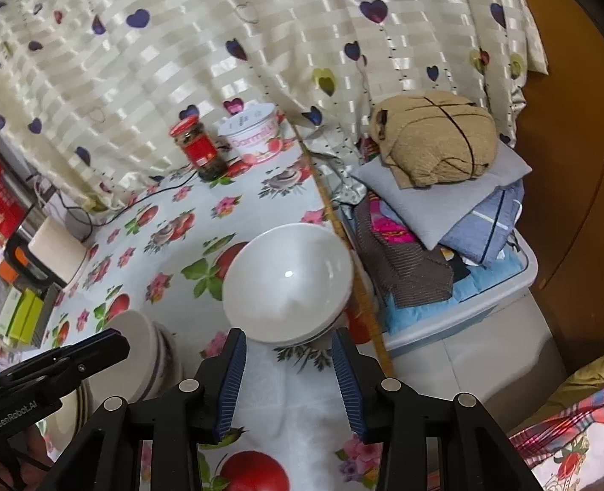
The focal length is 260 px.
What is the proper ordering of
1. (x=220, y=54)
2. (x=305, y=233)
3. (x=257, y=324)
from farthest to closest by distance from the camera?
(x=220, y=54)
(x=305, y=233)
(x=257, y=324)

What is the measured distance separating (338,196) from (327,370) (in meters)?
0.520

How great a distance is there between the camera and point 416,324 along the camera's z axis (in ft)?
1.631

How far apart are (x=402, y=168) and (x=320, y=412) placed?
1.592ft

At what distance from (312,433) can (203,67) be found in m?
0.636

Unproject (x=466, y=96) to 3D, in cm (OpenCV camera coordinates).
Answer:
(45.7, -42.0, 53.1)

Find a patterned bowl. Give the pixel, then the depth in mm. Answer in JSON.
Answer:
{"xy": [146, 352], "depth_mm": 190}

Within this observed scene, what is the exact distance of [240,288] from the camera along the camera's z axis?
22.2 cm

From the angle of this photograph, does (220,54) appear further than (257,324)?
Yes

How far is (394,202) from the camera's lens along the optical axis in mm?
532

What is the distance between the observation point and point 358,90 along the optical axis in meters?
0.505

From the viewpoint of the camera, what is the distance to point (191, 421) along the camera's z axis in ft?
0.188

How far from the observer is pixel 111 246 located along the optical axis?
51.4 centimetres

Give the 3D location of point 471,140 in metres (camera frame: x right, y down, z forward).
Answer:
(0.322, -0.204, 0.392)

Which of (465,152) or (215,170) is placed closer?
(465,152)

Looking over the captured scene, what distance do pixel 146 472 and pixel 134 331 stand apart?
0.561ft

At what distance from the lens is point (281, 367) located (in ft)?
0.712

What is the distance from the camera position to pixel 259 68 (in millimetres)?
429
